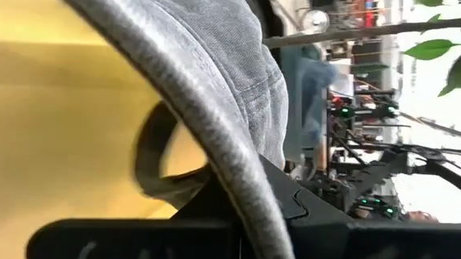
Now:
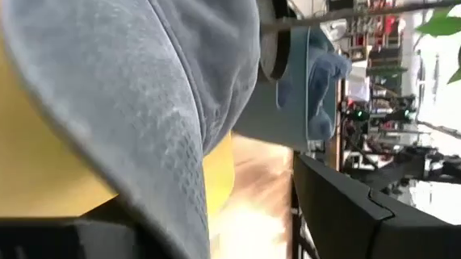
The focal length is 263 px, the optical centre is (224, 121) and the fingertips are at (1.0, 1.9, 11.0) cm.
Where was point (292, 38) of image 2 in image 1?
[282, 52]
